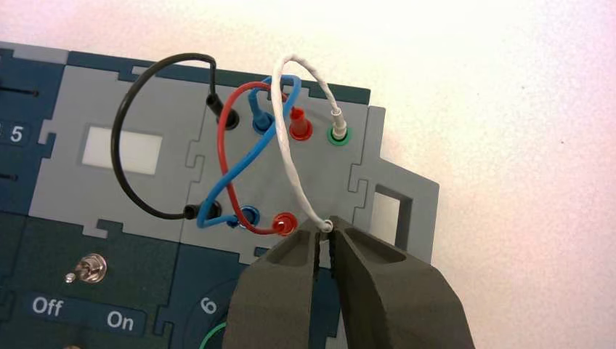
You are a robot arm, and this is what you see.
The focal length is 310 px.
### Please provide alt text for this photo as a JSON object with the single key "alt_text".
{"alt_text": "A dark gripper holds the end of a white cable above a grey and dark blue panel with black, blue and red cables."}

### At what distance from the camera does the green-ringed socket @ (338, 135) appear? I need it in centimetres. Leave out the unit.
18.0

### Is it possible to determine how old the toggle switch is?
The age of the toggle switch cannot be determined from this photo.

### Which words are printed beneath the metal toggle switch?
The words "Off" and "On" are printed there.

